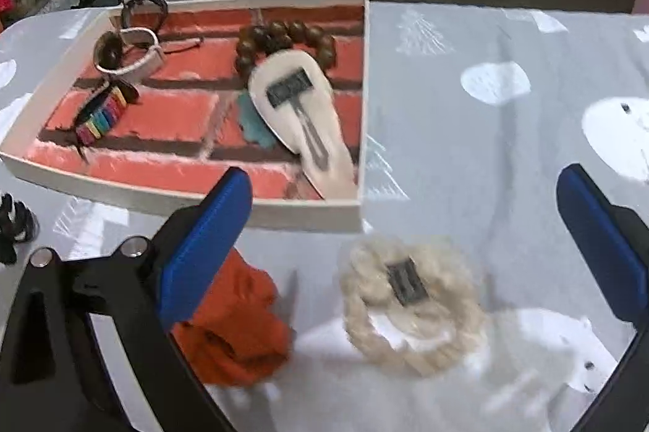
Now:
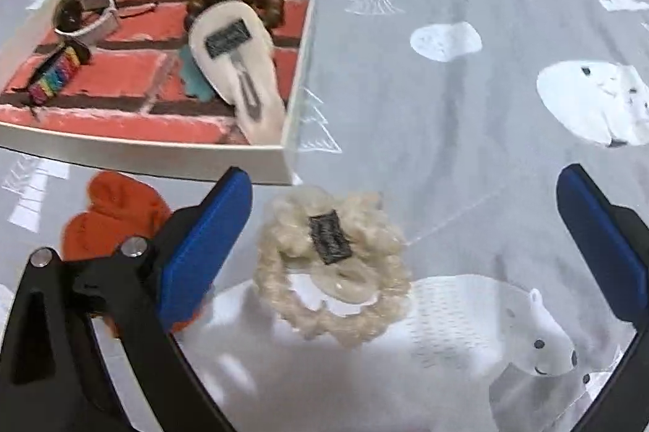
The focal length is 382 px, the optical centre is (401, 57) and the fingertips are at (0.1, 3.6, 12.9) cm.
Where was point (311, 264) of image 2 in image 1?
[389, 307]
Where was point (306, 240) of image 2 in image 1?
[386, 287]
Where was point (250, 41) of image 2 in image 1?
[312, 90]
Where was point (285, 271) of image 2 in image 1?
[367, 316]
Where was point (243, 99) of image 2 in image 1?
[308, 148]
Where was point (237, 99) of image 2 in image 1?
[303, 148]
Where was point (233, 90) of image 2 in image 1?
[298, 140]
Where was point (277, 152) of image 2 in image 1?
[355, 208]
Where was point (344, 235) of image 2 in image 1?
[421, 281]
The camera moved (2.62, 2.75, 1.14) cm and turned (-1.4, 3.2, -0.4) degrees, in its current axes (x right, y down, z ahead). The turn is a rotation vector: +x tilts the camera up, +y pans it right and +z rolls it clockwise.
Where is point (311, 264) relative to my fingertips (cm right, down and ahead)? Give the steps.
Same point in image 1: (389, 307)
Lens distortion: too large to triangulate
Depth ≈ 15.6 cm
Right of the camera ≈ -4.2 cm
Down from the camera ≈ 9.7 cm
From the fingertips = (right, down, depth) - fingertips = (-4.2, 9.7, 15.6) - (0.1, 3.6, 12.9) = (-4.3, 6.1, 2.7) cm
Would the fingertips close on that exact spot? no
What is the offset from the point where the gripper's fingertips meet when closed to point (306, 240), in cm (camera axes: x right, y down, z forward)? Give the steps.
Same point in image 1: (386, 287)
Lens distortion: too large to triangulate
Depth ≈ 16.0 cm
Right of the camera ≈ -4.5 cm
Down from the camera ≈ 8.6 cm
From the fingertips = (right, down, depth) - fingertips = (-4.5, 8.6, 16.0) - (0.1, 3.6, 12.9) = (-4.6, 5.0, 3.1) cm
Would the fingertips close on that exact spot? no
